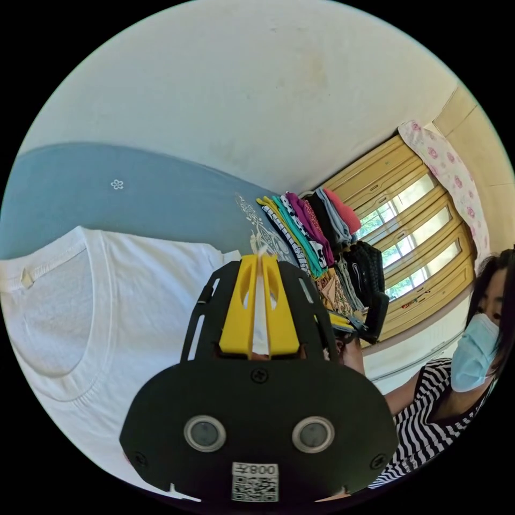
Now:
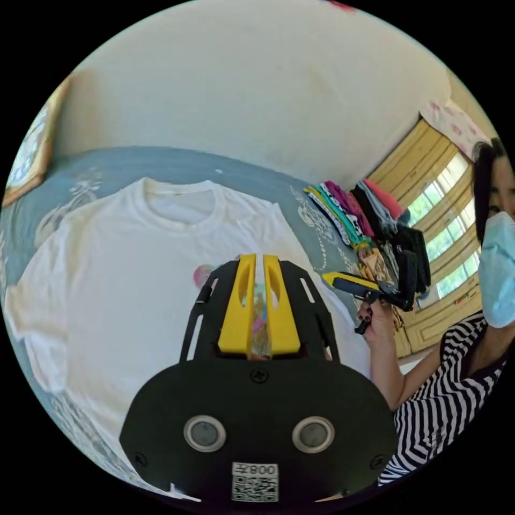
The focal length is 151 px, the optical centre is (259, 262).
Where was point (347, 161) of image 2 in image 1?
[308, 164]
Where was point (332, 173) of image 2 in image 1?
[289, 177]
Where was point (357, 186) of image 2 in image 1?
[315, 194]
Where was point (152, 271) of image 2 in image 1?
out of view
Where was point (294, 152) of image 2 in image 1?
[251, 146]
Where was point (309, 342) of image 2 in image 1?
on the gripper
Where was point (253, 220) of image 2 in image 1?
[177, 318]
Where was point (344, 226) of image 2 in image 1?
[305, 253]
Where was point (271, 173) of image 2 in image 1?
[214, 174]
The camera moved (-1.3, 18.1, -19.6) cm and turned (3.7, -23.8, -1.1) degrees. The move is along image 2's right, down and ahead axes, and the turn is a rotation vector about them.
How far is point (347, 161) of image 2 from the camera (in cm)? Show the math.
Same point in image 1: (308, 164)
Lens distortion: too large to triangulate
Depth by eye: about 85.2 cm
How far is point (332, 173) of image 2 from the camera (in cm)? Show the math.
Same point in image 1: (289, 177)
Lens distortion: too large to triangulate
Depth by eye: about 91.7 cm
